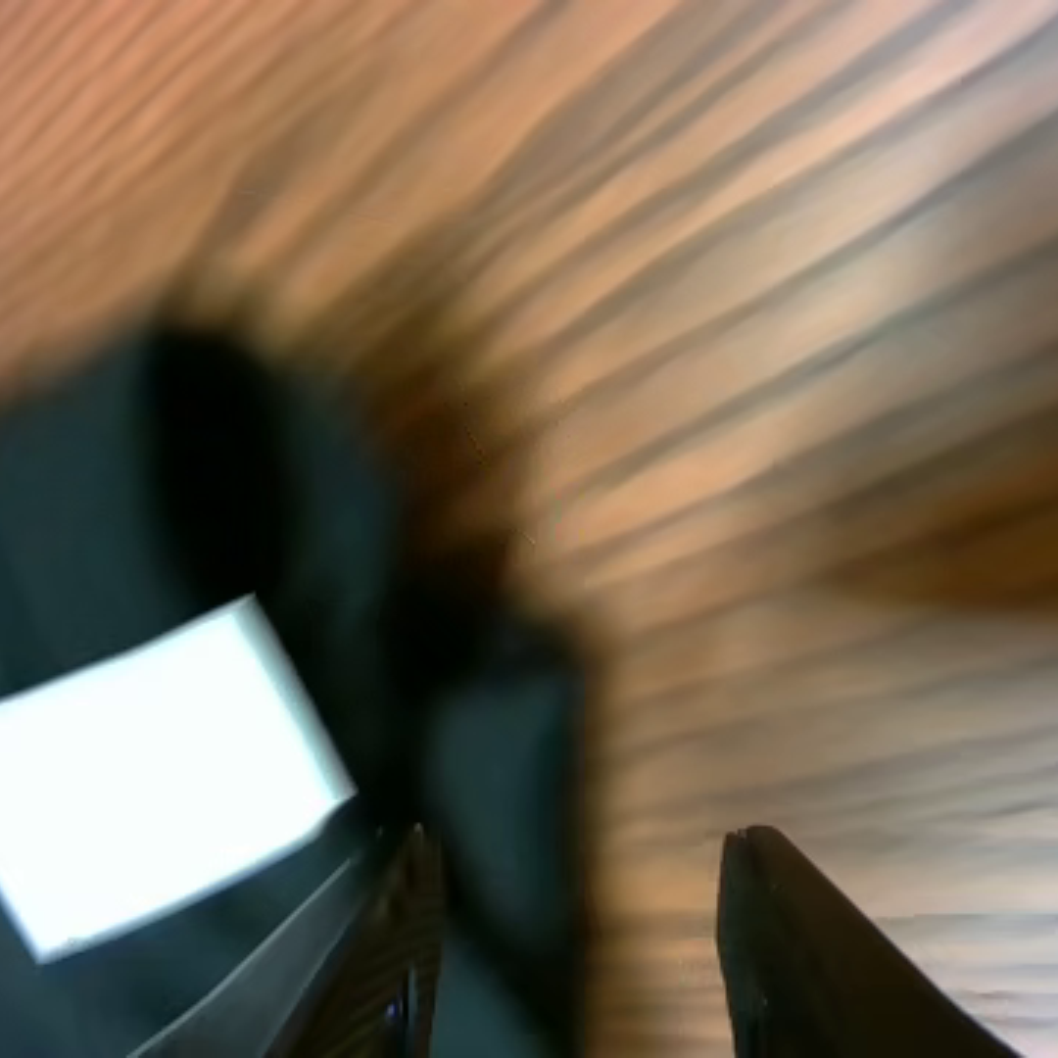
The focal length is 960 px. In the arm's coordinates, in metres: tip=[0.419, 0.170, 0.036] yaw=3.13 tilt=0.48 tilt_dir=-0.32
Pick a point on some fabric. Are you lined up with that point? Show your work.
Fabric: at (163, 489)
Going straight down, the gripper lands at: (716, 700)
Error right in the image ≈ -0.098 m
Error up in the image ≈ 0.020 m
Image right, in the arm's axes = (cos(yaw), sin(yaw)) = (cos(3.13), sin(3.13)) = (-1.000, 0.012)
Image up, in the arm's axes = (-sin(yaw), cos(yaw)) = (-0.012, -1.000)
Move = error right · image right + error up · image up = -0.098 · (-1.000, 0.012) + 0.020 · (-0.012, -1.000) = (0.098, -0.021) m
Goal = tip + move = (0.419, 0.170) + (0.098, -0.021) = (0.517, 0.149) m
Distance to move = √(0.098² + (-0.021)²) = 0.100 m
Lined up (within 0.02 m)? 0.100 ≥ 0.02, so no
